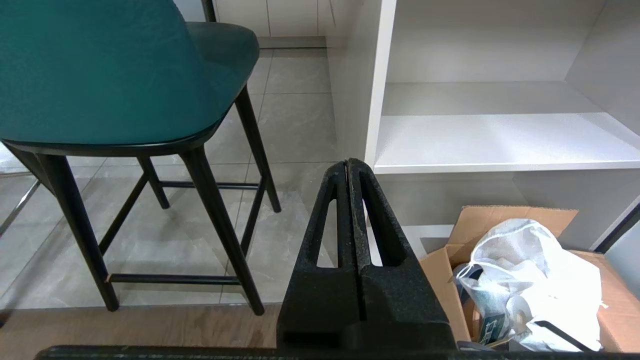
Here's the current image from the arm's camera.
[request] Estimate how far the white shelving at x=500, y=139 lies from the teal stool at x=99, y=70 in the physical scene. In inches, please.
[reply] about 26.7 in
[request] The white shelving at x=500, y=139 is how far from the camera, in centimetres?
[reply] about 64.2 cm
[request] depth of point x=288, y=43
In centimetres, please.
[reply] about 220.8 cm
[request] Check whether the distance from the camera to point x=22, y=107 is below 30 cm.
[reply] no
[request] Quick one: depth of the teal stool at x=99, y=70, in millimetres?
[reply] about 381 mm
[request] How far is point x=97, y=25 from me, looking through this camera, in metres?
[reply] about 0.342 m
